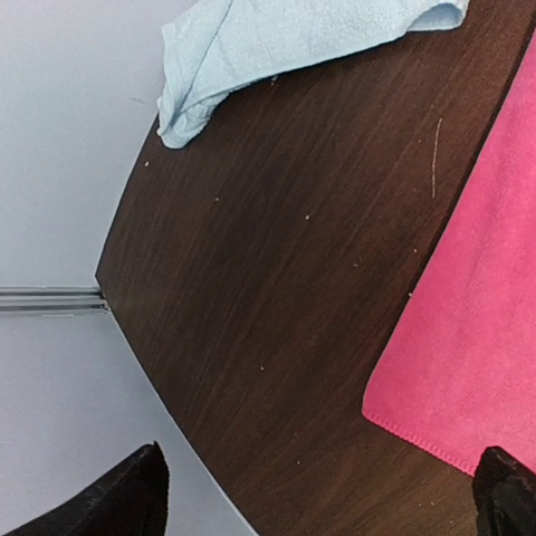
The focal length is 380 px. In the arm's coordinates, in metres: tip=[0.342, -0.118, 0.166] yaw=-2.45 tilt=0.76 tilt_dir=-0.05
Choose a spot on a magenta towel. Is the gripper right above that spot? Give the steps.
Magenta towel: at (528, 335)
Going straight down, the gripper lands at: (458, 378)
Gap right in the picture ~ 0.043 m
Gap up in the picture ~ 0.028 m
Picture right, in the arm's axes = (cos(yaw), sin(yaw)) = (cos(-2.45), sin(-2.45)) = (-0.770, -0.638)
Picture up, in the arm's axes = (-sin(yaw), cos(yaw)) = (0.638, -0.770)
Move = gap right * picture right + gap up * picture up = 0.043 * (-0.770, -0.638) + 0.028 * (0.638, -0.770) = (-0.015, -0.049) m
New position = tip + move = (0.342, -0.118) + (-0.015, -0.049) = (0.327, -0.167) m
Distance to move = sqrt((-0.015)**2 + (-0.049)**2) = 0.051 m
Lined up (within 0.02 m)? 0.051 >= 0.02, so no
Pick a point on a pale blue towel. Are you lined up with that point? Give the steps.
Pale blue towel: at (226, 45)
Going straight down, the gripper lands at: (458, 378)
Gap right in the picture ~ -0.173 m
Gap up in the picture ~ 0.276 m
Picture right, in the arm's axes = (cos(yaw), sin(yaw)) = (cos(-2.45), sin(-2.45)) = (-0.770, -0.638)
Picture up, in the arm's axes = (-sin(yaw), cos(yaw)) = (0.638, -0.770)
Move = gap right * picture right + gap up * picture up = -0.173 * (-0.770, -0.638) + 0.276 * (0.638, -0.770) = (0.309, -0.102) m
New position = tip + move = (0.342, -0.118) + (0.309, -0.102) = (0.651, -0.220) m
Distance to move = sqrt(0.309**2 + (-0.102)**2) = 0.325 m
Lined up (within 0.02 m)? 0.325 >= 0.02, so no
